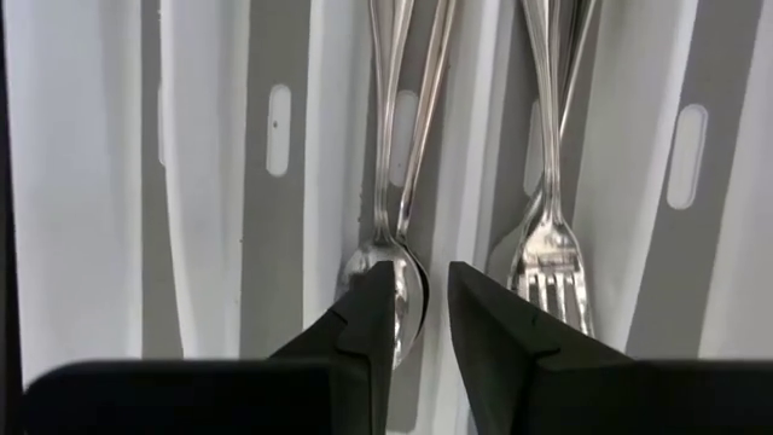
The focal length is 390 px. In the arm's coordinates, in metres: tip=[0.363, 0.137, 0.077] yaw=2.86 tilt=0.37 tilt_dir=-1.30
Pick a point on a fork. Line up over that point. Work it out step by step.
Fork: at (548, 266)
Where the gripper would land: (437, 250)
Error right in the image ≈ 0.045 m
Error up in the image ≈ -0.003 m
Image right, in the arm's axes = (cos(yaw), sin(yaw)) = (cos(2.86), sin(2.86)) = (-0.961, 0.278)
Image up, in the arm's axes = (-sin(yaw), cos(yaw)) = (-0.278, -0.961)
Move = error right * image right + error up * image up = 0.045 * (-0.961, 0.278) + (-0.003) * (-0.278, -0.961) = (-0.042, 0.015) m
Goal = tip + move = (0.363, 0.137) + (-0.042, 0.015) = (0.321, 0.152) m
Length of the move = sqrt((-0.042)^2 + 0.015^2) = 0.045 m
Lined up before moving (within 0.02 m)? 0.045 >= 0.02, so no
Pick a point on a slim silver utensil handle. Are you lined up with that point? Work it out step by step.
Slim silver utensil handle: at (423, 112)
Where the gripper would land: (437, 250)
Error right in the image ≈ -0.006 m
Error up in the image ≈ 0.061 m
Image right, in the arm's axes = (cos(yaw), sin(yaw)) = (cos(2.86), sin(2.86)) = (-0.961, 0.278)
Image up, in the arm's axes = (-sin(yaw), cos(yaw)) = (-0.278, -0.961)
Move = error right * image right + error up * image up = -0.006 * (-0.961, 0.278) + 0.061 * (-0.278, -0.961) = (-0.011, -0.060) m
Goal = tip + move = (0.363, 0.137) + (-0.011, -0.060) = (0.352, 0.077) m
Length of the move = sqrt((-0.011)^2 + (-0.060)^2) = 0.061 m
Lined up (within 0.02 m)? 0.061 >= 0.02, so no
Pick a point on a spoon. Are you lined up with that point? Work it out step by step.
Spoon: at (379, 249)
Where the gripper would land: (437, 250)
Error right in the image ≈ -0.024 m
Error up in the image ≈ 0.001 m
Image right, in the arm's axes = (cos(yaw), sin(yaw)) = (cos(2.86), sin(2.86)) = (-0.961, 0.278)
Image up, in the arm's axes = (-sin(yaw), cos(yaw)) = (-0.278, -0.961)
Move = error right * image right + error up * image up = -0.024 * (-0.961, 0.278) + 0.001 * (-0.278, -0.961) = (0.023, -0.008) m
Goal = tip + move = (0.363, 0.137) + (0.023, -0.008) = (0.386, 0.129) m
Length of the move = sqrt(0.023^2 + (-0.008)^2) = 0.024 m
Lined up (within 0.02 m)? 0.024 >= 0.02, so no
